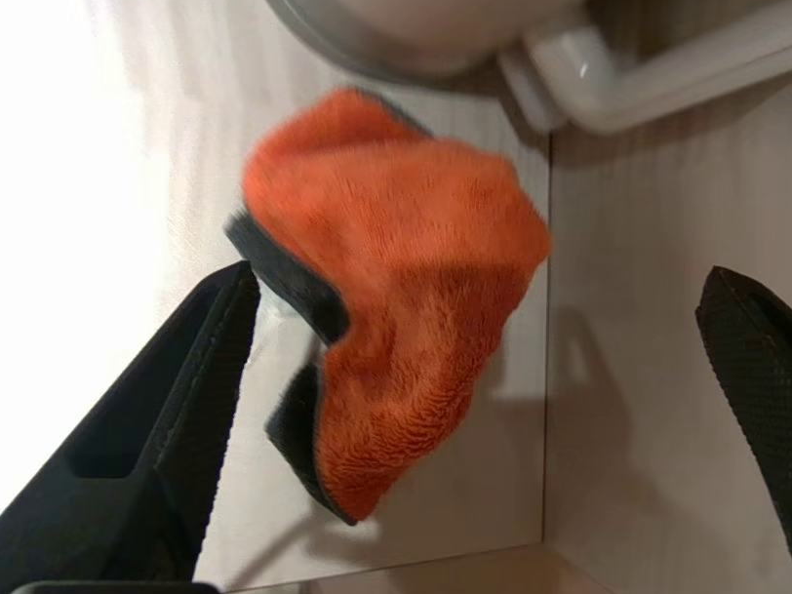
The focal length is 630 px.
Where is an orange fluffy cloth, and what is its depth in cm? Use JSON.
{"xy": [388, 233], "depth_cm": 21.4}
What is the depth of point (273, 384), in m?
0.27
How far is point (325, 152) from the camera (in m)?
0.24
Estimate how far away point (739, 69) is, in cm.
15.9
